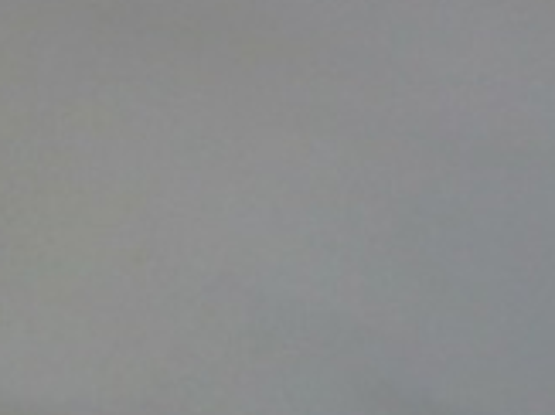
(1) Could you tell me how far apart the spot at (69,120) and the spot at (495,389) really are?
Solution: Just about 17.5 centimeters.
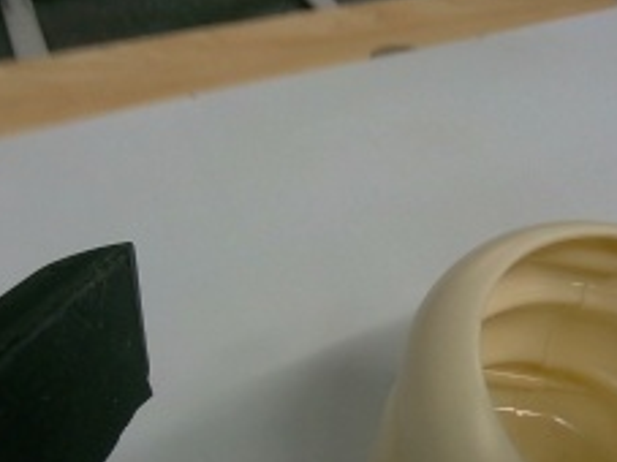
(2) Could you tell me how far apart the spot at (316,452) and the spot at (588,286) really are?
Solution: Just about 10.6 centimeters.
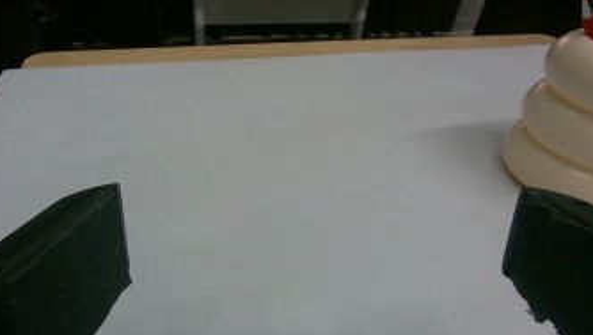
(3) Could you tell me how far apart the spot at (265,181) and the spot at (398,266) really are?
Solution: Just about 10.1 centimeters.
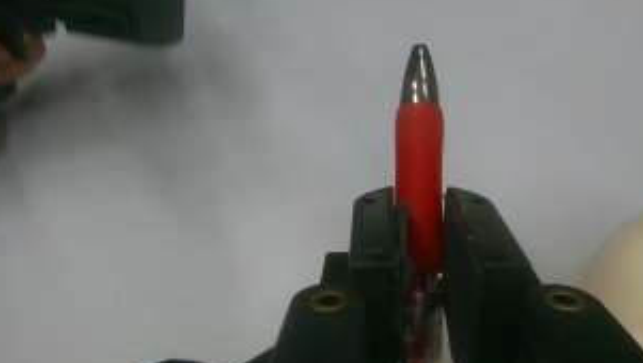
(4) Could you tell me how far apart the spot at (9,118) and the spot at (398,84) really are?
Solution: Just about 23.2 centimeters.
